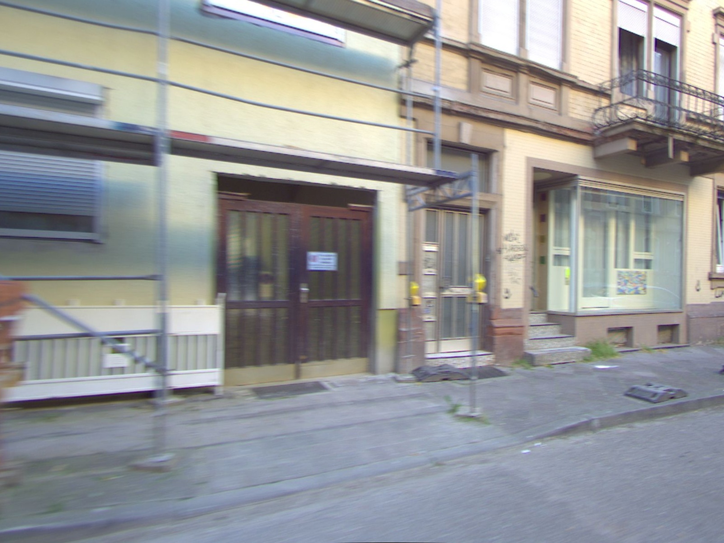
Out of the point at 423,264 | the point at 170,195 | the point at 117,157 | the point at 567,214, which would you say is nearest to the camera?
the point at 117,157

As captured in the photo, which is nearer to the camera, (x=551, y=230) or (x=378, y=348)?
(x=378, y=348)

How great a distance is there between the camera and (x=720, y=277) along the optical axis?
32.6 ft

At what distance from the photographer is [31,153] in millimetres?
4661

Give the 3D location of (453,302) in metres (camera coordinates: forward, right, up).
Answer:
(7.29, 1.52, -0.50)

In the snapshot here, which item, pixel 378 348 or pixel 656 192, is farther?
pixel 656 192

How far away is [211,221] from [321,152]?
6.16 ft

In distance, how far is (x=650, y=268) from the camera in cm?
989

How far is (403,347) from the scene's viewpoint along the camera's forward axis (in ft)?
20.7

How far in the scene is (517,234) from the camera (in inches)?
294

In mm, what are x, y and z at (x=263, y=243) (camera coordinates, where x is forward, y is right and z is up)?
(5965, -1284, 349)

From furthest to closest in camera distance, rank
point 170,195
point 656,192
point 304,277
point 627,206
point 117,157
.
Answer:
1. point 627,206
2. point 656,192
3. point 304,277
4. point 170,195
5. point 117,157

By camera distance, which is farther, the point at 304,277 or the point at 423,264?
the point at 423,264

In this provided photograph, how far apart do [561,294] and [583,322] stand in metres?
0.80

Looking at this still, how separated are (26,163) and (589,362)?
8090mm

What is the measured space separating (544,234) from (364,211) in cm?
416

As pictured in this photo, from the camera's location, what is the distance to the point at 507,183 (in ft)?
24.1

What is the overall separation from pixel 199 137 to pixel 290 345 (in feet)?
9.52

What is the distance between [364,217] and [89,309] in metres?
3.54

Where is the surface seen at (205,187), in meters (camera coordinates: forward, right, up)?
(5.48, -1.85, 0.96)

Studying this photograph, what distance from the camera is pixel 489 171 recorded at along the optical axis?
23.7ft

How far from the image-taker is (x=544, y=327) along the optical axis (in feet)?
26.6

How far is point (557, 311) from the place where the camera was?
822cm
